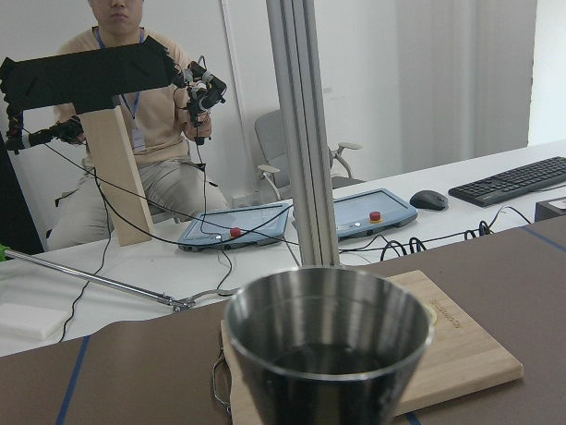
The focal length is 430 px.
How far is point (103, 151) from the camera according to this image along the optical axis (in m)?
1.183

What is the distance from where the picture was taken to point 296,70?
60.6cm

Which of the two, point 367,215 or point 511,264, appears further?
point 367,215

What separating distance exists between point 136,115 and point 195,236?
2.258 ft

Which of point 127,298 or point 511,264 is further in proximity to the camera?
point 127,298

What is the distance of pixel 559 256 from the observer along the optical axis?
701 mm

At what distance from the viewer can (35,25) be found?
2117 mm

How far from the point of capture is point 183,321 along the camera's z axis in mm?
689

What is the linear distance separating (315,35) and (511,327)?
47.4 cm

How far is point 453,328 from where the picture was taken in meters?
0.557

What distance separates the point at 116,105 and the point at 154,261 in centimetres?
43.7

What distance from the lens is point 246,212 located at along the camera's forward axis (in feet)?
4.222

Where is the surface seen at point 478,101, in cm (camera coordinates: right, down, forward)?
(112.6, -64.1, 246.7)

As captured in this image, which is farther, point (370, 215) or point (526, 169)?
point (526, 169)

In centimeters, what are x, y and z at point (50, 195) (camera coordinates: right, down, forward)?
(-129.3, -9.5, 238.4)

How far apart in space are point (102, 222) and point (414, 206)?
1.025m

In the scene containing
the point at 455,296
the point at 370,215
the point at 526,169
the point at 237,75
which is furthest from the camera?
the point at 237,75

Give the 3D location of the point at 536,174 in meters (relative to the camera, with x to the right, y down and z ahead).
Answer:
(0.755, -0.114, 1.275)

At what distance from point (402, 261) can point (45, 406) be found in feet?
1.915

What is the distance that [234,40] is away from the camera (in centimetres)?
239.6

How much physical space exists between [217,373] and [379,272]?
321 millimetres

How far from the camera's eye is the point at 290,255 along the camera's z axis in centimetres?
107.3

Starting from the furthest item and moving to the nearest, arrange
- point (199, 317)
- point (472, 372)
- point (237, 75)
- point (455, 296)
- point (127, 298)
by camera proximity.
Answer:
point (237, 75)
point (127, 298)
point (199, 317)
point (455, 296)
point (472, 372)
